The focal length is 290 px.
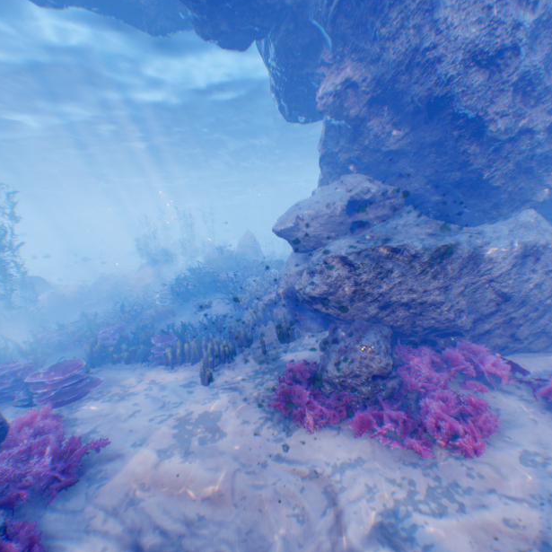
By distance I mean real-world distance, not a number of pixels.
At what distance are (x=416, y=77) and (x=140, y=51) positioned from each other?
42.1 feet

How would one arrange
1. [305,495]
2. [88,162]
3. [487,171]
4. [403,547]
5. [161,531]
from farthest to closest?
[88,162] > [487,171] > [305,495] > [161,531] > [403,547]

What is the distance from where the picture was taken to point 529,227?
24.0 ft

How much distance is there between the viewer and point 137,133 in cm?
2263

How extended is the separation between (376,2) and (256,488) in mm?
10620

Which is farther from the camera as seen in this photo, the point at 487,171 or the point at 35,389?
the point at 487,171

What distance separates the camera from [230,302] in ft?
47.2

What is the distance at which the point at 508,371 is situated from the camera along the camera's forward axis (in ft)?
22.5

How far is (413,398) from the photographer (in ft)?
20.8

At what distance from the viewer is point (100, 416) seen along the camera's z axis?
671cm

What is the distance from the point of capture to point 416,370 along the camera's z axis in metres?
6.59

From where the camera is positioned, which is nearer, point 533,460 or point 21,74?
point 533,460

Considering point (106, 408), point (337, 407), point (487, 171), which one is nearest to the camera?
point (337, 407)

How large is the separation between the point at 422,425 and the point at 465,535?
1.74 m

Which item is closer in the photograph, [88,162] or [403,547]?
[403,547]

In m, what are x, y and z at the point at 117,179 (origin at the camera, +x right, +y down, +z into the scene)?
(-20.06, -12.13, 36.54)

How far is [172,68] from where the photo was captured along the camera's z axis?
48.8 feet

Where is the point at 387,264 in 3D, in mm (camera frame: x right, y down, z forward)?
(2641, -275, 6784)

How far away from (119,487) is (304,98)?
39.6 feet

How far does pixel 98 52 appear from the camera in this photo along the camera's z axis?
1320 cm

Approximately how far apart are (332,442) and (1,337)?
1488cm

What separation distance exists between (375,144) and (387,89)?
1.49 meters

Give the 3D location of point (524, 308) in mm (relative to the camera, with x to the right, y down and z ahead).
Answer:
(6061, 788, 6941)
